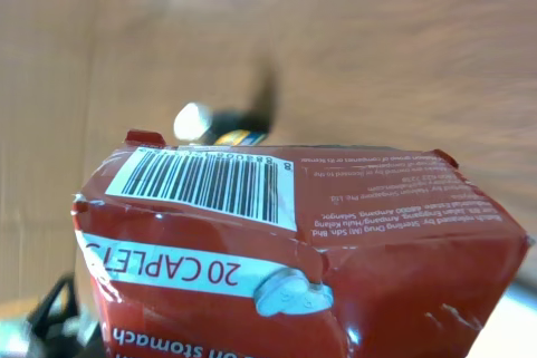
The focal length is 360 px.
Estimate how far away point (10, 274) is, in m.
0.88
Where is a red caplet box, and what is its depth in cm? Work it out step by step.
Position in the image: (303, 267)
Opposite edges: (87, 265), (515, 273)
Size in pixels = sqrt((515 - 87)^2 + (273 - 265)^2) = 428 px
Actual size ≈ 6.5 cm
Depth = focal length * actual size / size in pixels = 360 * 6.5 / 428 = 5.5 cm
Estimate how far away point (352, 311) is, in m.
0.05
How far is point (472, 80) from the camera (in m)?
0.29
